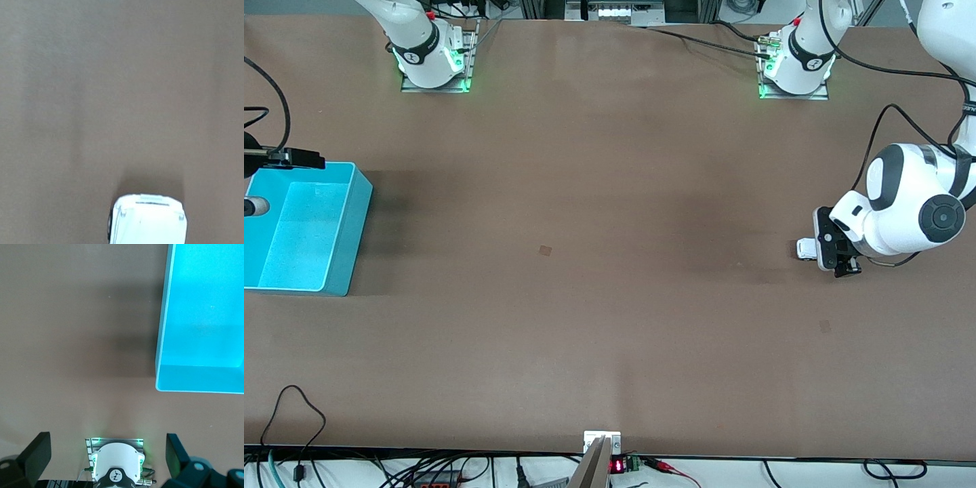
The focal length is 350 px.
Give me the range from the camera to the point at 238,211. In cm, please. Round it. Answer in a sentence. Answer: The camera sees the point at 238,211 at a depth of 25 centimeters.
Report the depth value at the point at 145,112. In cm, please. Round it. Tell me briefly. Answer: The point at 145,112 is at a depth of 25 centimeters.
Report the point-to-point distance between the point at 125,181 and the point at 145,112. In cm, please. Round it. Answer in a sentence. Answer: The segment joining the point at 125,181 and the point at 145,112 has a length of 5 centimeters.
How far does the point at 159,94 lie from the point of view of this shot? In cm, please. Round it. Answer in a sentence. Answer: The distance between the lens and the point at 159,94 is 25 centimeters.
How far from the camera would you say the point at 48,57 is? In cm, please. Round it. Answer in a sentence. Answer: The point at 48,57 lies at roughly 24 centimeters from the camera.
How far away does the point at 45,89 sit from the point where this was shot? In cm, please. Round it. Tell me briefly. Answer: The camera depth at the point at 45,89 is 24 centimeters.
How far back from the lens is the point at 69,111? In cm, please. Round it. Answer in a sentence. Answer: Along the camera's viewing axis, the point at 69,111 is 24 centimeters out.
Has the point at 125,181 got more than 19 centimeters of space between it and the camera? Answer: Yes.
